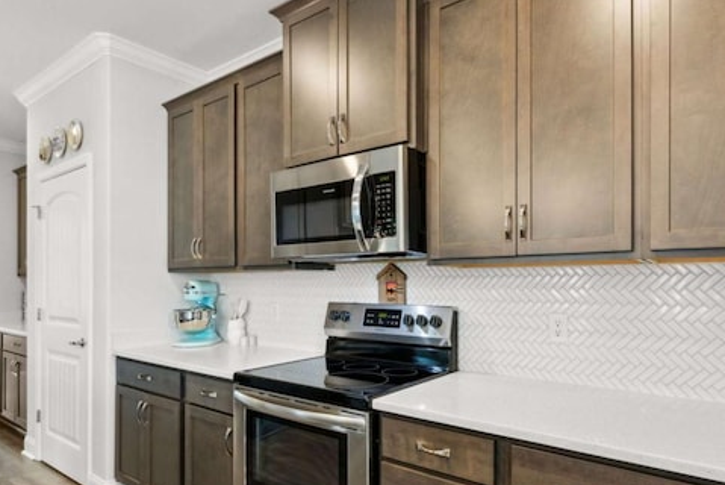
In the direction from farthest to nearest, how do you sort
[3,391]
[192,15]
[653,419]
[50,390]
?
[3,391]
[50,390]
[192,15]
[653,419]

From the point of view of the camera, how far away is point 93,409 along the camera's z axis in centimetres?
304

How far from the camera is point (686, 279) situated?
1.59 meters

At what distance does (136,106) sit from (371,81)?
6.07 feet

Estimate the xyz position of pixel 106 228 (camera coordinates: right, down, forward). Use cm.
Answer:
(-151, -8, 304)

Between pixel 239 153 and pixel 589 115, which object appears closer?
pixel 589 115

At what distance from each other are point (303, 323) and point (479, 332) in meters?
1.12

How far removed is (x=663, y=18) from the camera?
4.65 feet

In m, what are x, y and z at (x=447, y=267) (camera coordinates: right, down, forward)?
(0.39, 0.12, 2.21)

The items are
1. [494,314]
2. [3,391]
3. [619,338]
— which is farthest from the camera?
[3,391]

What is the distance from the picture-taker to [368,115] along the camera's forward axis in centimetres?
207

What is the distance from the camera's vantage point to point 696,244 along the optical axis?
4.34 feet

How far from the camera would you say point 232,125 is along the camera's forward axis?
2860 millimetres

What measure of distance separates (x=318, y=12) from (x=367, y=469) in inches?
75.8

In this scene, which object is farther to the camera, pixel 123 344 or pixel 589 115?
pixel 123 344

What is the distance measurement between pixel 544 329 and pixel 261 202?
62.5 inches

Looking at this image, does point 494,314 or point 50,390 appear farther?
point 50,390

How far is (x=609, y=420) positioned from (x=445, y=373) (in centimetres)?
79

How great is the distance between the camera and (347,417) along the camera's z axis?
1.71 m

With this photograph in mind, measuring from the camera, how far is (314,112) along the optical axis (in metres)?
2.29

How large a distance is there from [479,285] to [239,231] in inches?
54.7

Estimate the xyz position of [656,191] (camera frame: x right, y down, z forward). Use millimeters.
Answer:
(868, -149, 1404)

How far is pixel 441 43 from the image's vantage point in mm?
1940
